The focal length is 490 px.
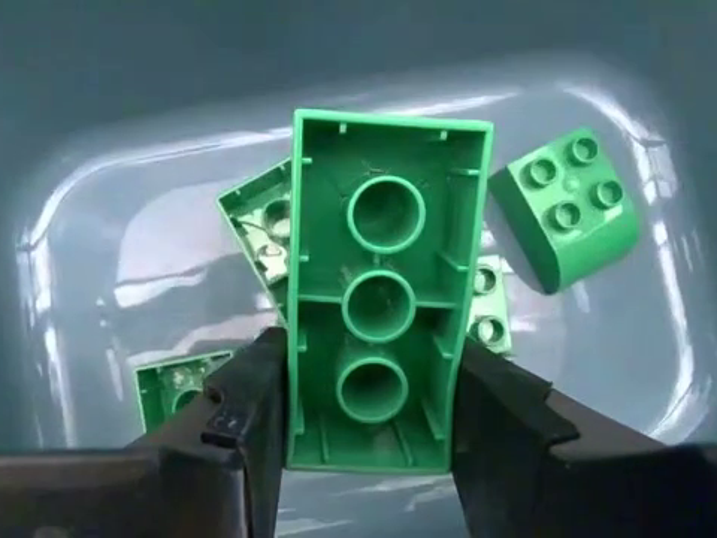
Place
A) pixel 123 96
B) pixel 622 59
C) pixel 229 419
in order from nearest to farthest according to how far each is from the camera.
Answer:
pixel 229 419
pixel 123 96
pixel 622 59

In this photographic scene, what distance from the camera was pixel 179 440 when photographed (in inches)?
2.31

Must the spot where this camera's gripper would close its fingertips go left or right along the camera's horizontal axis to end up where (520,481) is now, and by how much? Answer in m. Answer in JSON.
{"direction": "right", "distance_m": 0.021}

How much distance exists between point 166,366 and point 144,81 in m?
0.094

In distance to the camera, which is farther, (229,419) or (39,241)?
(39,241)

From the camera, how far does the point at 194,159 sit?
0.573ft

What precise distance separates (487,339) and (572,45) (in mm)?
111

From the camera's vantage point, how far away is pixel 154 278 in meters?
0.169

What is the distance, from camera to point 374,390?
93mm

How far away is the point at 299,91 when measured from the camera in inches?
6.85

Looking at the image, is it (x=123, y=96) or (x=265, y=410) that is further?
(x=123, y=96)

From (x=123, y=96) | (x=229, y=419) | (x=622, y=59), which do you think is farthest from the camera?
(x=622, y=59)

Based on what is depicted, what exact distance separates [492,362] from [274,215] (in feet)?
0.319

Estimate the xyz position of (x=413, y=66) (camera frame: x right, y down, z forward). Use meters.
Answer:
(0.019, -0.073, 0.177)

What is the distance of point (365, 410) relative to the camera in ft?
0.293

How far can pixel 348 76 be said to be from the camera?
17.4cm

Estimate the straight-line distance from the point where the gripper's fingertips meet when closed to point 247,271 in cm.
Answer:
7.8

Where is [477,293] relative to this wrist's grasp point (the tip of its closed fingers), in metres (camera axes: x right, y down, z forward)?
(0.038, -0.012, 0.055)

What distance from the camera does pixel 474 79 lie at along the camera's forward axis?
7.32 inches

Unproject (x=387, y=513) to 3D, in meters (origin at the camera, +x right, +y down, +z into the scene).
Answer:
(0.010, 0.084, 0.166)

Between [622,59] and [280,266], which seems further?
[622,59]

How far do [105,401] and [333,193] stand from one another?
0.127m

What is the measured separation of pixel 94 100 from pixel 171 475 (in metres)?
0.154

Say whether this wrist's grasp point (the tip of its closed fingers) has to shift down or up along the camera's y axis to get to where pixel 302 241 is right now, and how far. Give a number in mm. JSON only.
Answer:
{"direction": "up", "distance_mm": 25}

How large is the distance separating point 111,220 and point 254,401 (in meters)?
0.130

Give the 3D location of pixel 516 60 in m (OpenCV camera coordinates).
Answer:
(0.058, -0.077, 0.184)

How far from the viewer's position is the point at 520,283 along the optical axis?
18.2 centimetres
